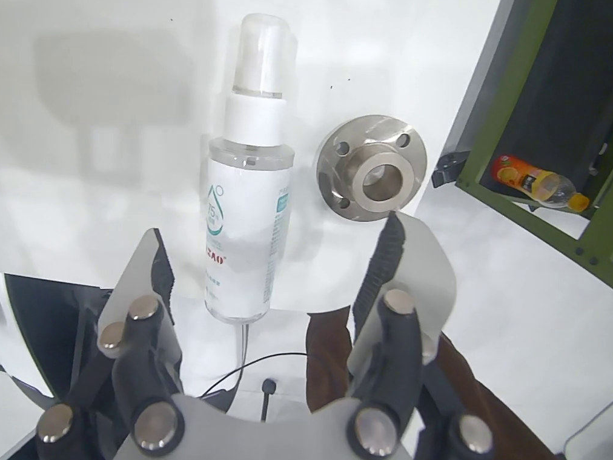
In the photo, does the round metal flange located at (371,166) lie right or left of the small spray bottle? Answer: Right.
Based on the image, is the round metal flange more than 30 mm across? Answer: Yes.
